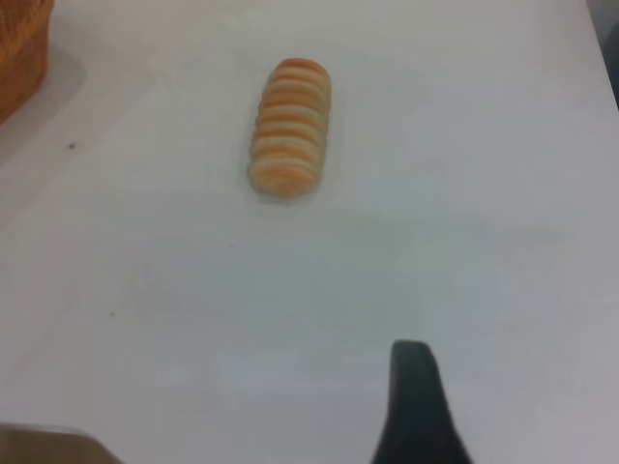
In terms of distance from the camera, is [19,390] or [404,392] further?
[19,390]

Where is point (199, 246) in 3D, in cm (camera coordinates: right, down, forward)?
(-8.5, 0.7, 48.1)

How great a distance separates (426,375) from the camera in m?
0.11

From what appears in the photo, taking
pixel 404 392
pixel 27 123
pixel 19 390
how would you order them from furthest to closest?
pixel 27 123 → pixel 19 390 → pixel 404 392

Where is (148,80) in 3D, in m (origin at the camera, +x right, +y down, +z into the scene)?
(-0.151, -0.152, 0.575)

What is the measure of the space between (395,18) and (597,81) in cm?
21.5

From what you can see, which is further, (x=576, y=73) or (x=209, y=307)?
(x=576, y=73)

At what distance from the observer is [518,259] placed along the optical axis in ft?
1.59

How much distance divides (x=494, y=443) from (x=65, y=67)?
50.7 centimetres

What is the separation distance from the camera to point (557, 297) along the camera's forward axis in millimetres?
467

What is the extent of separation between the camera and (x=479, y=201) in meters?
0.51

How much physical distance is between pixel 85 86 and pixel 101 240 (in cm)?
17.6

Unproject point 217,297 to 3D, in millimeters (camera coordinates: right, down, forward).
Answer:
(-68, 47, 457)

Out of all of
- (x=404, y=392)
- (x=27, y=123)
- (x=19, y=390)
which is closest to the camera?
(x=404, y=392)

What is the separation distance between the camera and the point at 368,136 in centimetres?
54.8

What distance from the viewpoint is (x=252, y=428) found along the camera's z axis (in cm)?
40.8

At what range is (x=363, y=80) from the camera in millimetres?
585

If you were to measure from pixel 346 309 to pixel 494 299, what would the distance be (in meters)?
0.12

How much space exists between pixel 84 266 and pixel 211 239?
0.10 metres

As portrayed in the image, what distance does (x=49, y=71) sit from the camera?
57.7cm

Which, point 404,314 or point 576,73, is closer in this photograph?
point 404,314

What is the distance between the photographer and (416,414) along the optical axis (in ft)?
0.32

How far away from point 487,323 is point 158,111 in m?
0.35
